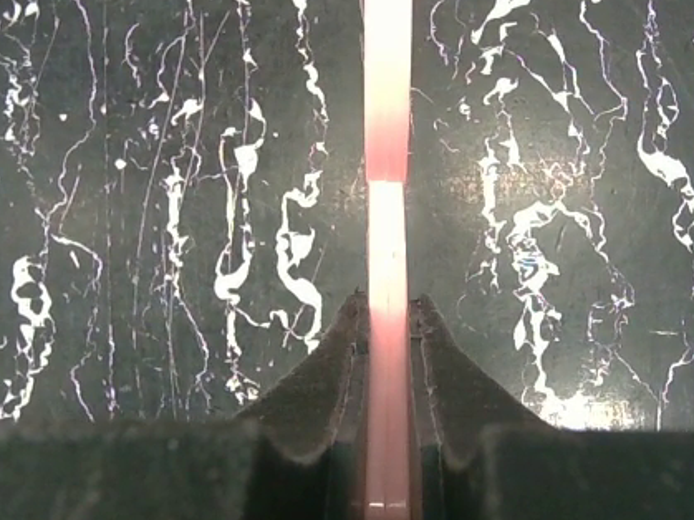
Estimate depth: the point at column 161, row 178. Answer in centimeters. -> 40.5 cm.
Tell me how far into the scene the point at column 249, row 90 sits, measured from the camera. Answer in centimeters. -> 39.6 cm.
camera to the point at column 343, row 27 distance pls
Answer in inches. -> 15.2 in.
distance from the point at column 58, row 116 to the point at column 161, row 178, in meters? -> 0.079 m.
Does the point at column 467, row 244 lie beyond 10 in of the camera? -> Yep.
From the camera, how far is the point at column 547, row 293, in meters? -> 0.367 m.
